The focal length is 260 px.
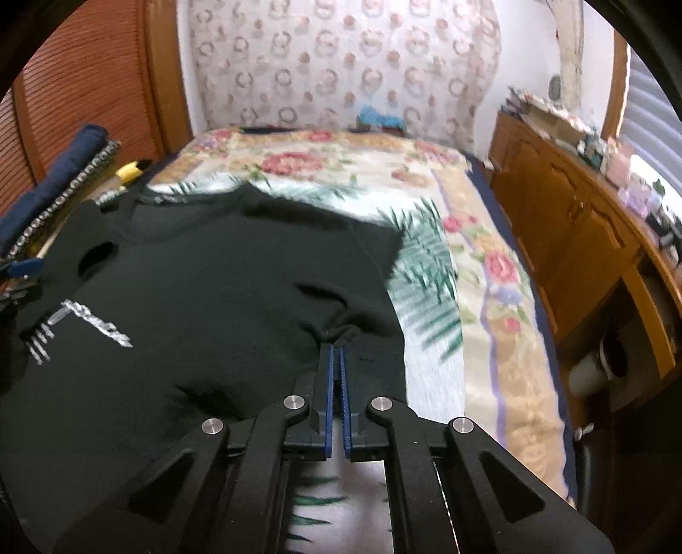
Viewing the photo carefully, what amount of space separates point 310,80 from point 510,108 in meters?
1.409

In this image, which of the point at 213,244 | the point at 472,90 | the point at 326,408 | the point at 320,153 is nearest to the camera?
the point at 326,408

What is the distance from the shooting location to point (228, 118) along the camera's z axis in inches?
66.96

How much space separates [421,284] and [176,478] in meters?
0.180

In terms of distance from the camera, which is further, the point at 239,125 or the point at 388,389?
the point at 239,125

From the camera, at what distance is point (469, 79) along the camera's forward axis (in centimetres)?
119.5

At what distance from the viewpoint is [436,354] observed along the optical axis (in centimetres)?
14.7

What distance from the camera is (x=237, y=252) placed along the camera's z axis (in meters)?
0.203

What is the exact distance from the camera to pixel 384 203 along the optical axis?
0.254m

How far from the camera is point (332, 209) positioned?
0.244 meters

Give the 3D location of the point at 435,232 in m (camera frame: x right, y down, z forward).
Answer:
(0.092, -0.046, 0.225)

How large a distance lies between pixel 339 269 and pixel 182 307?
0.384ft

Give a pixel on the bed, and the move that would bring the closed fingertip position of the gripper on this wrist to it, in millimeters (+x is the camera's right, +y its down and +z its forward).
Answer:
[502,298], offset (378, -1, 374)

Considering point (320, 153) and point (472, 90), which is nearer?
point (320, 153)

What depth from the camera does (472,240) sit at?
25.05 inches

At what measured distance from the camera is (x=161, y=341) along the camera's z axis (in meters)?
0.146

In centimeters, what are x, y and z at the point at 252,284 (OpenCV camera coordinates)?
(-5.7, 0.1, 17.6)

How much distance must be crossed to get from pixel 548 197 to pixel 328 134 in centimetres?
114.6
